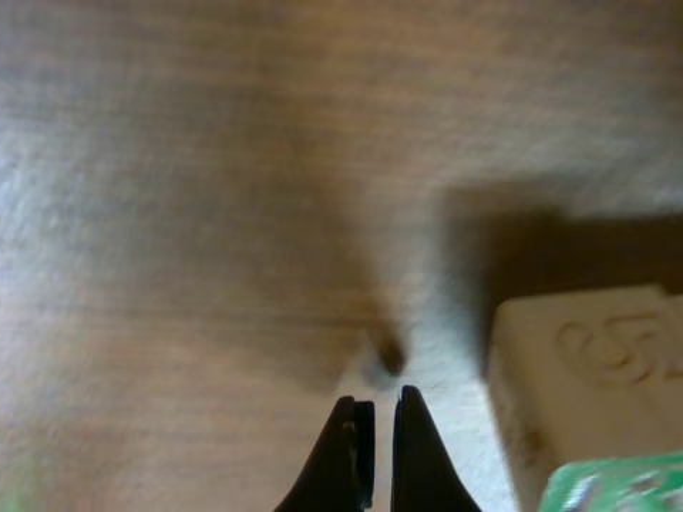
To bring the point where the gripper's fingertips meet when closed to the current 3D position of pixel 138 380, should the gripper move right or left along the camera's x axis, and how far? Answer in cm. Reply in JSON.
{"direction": "left", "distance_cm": 4.7}

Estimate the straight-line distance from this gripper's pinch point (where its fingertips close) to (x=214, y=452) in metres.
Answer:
0.048

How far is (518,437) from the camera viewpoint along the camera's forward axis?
0.075 m

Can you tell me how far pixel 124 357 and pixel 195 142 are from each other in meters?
0.052

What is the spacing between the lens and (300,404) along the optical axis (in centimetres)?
10.6

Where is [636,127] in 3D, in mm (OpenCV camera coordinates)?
(41, -18, 61)

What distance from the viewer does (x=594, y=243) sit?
7.4cm

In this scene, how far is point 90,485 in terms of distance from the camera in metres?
0.132

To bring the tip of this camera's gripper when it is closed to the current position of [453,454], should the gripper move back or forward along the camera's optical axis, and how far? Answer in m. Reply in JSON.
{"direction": "forward", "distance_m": 0.027}

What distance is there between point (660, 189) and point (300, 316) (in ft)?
0.206

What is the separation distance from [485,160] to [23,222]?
0.069 metres

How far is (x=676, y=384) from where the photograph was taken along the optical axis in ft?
0.215

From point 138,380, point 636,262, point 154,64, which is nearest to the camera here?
point 154,64

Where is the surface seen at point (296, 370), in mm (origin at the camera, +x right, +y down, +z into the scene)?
(-9, 24, 97)

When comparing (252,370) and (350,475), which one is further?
(252,370)

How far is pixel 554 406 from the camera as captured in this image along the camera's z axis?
0.066 metres

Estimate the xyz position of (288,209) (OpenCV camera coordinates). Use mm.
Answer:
(-8, -7, 70)

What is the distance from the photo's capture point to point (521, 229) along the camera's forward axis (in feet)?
0.238

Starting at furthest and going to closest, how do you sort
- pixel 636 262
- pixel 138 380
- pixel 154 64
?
pixel 138 380
pixel 636 262
pixel 154 64

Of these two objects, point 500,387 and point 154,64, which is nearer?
point 154,64

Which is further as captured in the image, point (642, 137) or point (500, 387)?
point (500, 387)

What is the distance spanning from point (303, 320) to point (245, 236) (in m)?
0.022

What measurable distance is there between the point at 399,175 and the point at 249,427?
0.250 ft

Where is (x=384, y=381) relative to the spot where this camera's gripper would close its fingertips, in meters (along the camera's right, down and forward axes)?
(0.005, -0.007, 0.005)

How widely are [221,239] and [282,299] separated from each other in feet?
0.053

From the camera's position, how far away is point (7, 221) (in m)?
0.071

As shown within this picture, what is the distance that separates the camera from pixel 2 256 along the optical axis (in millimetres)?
76
